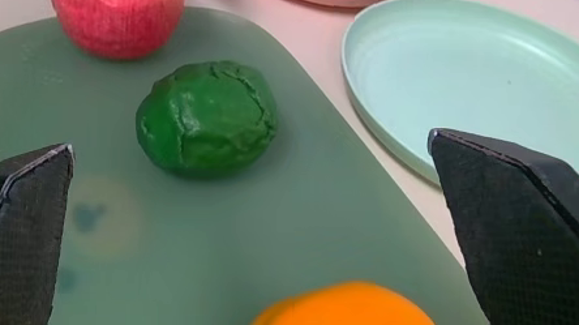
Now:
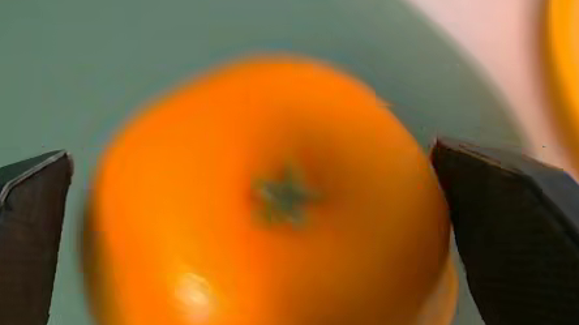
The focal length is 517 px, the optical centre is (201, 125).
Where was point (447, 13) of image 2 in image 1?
hidden
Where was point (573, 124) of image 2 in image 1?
out of view
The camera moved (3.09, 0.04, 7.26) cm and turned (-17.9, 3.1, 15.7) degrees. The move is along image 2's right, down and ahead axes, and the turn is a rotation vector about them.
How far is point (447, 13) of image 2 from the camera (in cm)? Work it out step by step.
Same point in image 1: hidden, so can't triangulate
Estimated depth ≈ 17.9 cm
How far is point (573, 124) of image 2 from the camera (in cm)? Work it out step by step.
Same point in image 1: out of view, so can't triangulate
Estimated depth ≈ 15.6 cm
